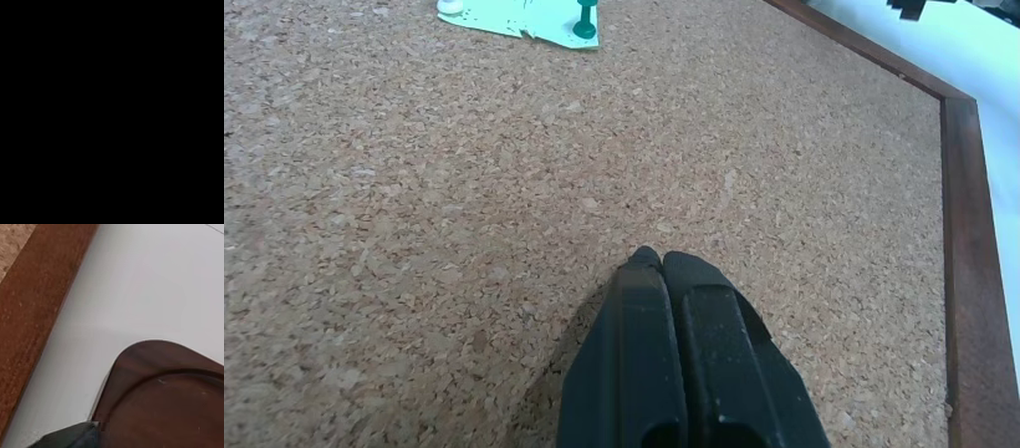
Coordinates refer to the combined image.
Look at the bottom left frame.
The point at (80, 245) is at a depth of 0.167 metres.
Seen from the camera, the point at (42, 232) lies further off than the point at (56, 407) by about 0.035 metres.
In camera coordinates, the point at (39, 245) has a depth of 0.160 metres.
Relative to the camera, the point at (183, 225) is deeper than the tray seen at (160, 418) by 0.096 metres.
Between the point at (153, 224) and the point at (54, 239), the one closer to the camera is the point at (54, 239).
